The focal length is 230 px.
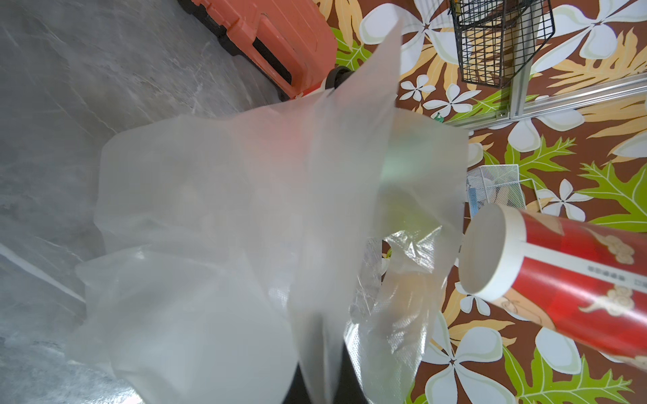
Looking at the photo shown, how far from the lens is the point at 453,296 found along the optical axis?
2.140 feet

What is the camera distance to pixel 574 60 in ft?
1.700

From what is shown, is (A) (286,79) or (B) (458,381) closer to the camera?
(A) (286,79)

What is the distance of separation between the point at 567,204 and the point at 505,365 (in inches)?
15.86

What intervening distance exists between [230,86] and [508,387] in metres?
0.840

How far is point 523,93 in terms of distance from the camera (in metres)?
0.581

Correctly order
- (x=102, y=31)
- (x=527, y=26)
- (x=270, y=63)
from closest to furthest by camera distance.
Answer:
(x=102, y=31)
(x=270, y=63)
(x=527, y=26)

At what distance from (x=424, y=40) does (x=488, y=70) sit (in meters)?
0.180

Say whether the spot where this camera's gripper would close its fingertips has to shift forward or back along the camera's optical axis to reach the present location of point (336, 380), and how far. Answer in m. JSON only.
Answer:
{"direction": "back", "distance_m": 0.033}

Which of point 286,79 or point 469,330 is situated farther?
point 469,330

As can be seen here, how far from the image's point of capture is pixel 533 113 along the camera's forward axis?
25.51 inches

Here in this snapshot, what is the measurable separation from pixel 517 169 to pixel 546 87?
22.8 cm

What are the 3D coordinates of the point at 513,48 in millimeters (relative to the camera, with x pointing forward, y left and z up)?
(471, -398, 295)

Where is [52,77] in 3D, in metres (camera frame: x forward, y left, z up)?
(0.190, 0.226, 0.097)

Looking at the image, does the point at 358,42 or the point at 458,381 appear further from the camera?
the point at 458,381

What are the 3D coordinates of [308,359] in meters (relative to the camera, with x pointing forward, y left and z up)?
(0.070, 0.004, -0.046)

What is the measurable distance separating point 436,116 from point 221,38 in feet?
2.211

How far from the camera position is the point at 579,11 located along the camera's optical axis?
1.402ft

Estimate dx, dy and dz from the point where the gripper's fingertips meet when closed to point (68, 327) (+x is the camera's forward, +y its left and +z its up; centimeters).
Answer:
(9.3, 21.1, -4.8)

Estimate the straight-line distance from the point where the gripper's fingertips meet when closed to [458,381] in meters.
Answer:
0.735

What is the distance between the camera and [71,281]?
0.626 ft

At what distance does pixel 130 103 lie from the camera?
232 mm

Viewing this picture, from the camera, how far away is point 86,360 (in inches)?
7.65

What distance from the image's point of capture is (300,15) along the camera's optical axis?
0.385m

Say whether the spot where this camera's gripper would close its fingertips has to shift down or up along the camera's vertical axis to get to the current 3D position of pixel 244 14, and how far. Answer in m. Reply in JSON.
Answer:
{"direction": "up", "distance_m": 0.269}

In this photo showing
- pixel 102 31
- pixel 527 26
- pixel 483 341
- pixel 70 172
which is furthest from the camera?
pixel 483 341
